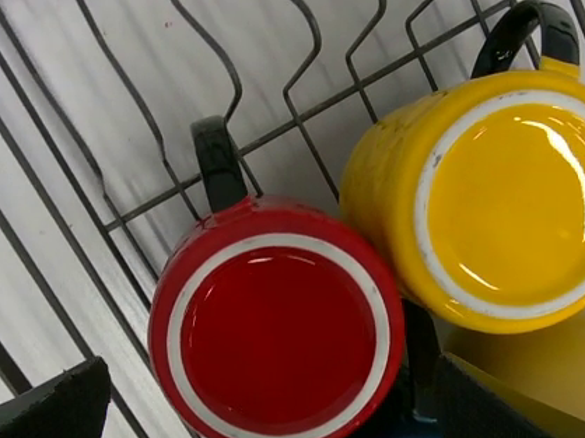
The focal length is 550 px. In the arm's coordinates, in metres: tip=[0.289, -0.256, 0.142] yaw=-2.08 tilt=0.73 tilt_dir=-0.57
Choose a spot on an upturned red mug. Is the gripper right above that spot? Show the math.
Upturned red mug: pixel (272, 321)
Spot straight below the gripper: (263, 346)
Gap right in the image ≈ 0.003 m
Gap up in the image ≈ 0.009 m
Image right, in the arm's axes = (cos(yaw), sin(yaw)) = (cos(-2.08), sin(-2.08)) = (-0.487, -0.873)
Image up, in the arm's axes = (-sin(yaw), cos(yaw)) = (0.873, -0.487)
Move = gap right × image right + gap up × image up = 0.003 × (-0.487, -0.873) + 0.009 × (0.873, -0.487) = (0.006, -0.007) m
Target = tip + move = (0.289, -0.256) + (0.006, -0.007) = (0.295, -0.263) m
Distance to move = √(0.006² + (-0.007)²) = 0.009 m
Lined up (within 0.02 m)? 0.009 < 0.02, so yes
